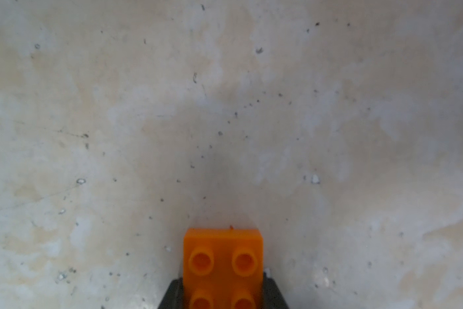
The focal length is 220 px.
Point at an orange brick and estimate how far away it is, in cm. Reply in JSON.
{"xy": [222, 275], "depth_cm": 7.9}
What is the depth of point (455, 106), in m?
0.09
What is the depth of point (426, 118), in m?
0.09
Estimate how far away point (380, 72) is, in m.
0.08
